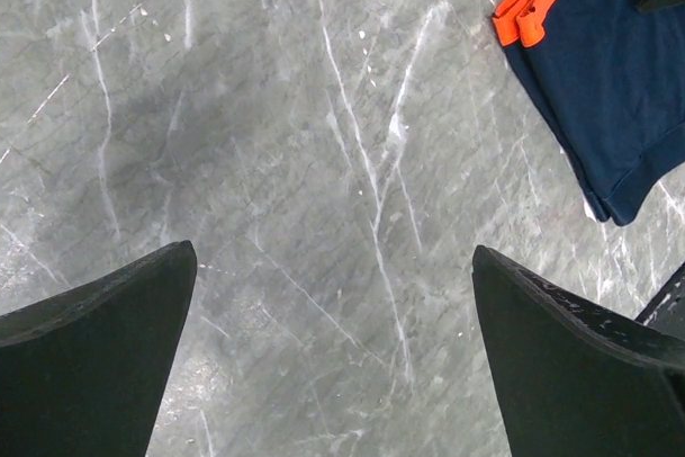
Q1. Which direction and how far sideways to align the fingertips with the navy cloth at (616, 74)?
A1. Right 208 mm

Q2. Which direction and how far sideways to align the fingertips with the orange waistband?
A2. Right 119 mm

